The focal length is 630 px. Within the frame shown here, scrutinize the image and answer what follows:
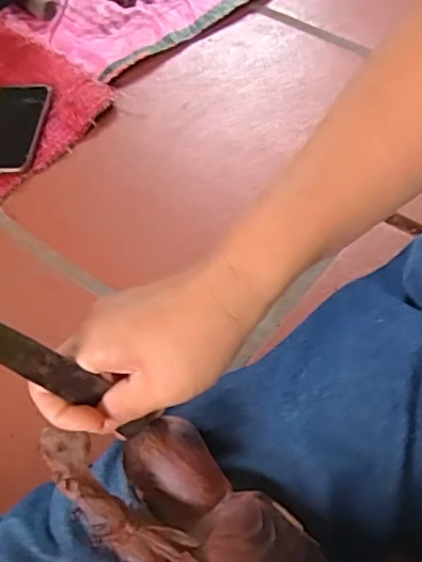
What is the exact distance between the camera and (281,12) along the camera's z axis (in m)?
0.94

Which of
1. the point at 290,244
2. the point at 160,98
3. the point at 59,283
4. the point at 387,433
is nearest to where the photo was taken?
the point at 290,244

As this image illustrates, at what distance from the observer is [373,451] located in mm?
383

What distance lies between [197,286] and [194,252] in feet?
1.27

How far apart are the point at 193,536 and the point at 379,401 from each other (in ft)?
0.47

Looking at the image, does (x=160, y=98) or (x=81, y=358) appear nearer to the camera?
(x=81, y=358)

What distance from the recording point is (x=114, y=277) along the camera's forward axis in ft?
2.27

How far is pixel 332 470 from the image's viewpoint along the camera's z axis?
15.15 inches

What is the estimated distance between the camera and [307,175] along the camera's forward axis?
1.028 ft

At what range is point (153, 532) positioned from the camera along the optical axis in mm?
332

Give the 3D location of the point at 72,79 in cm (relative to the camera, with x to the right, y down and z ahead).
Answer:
(-18.6, -27.0, 85.5)

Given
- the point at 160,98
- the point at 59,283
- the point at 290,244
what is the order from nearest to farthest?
1. the point at 290,244
2. the point at 59,283
3. the point at 160,98

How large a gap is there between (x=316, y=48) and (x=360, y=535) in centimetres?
70.3

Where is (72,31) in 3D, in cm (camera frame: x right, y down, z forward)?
(-20.0, -36.0, 92.3)

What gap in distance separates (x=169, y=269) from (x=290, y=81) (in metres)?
0.34

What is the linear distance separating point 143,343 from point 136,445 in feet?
0.29

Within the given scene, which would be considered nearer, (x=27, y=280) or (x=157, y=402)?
(x=157, y=402)

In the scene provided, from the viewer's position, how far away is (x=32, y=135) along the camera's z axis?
0.82 m

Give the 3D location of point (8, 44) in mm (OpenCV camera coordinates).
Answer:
(-288, -336, 912)

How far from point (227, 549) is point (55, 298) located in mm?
406

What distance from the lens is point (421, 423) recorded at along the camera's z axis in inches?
15.10

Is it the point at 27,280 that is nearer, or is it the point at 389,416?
the point at 389,416

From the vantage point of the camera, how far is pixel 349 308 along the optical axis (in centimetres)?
43.5
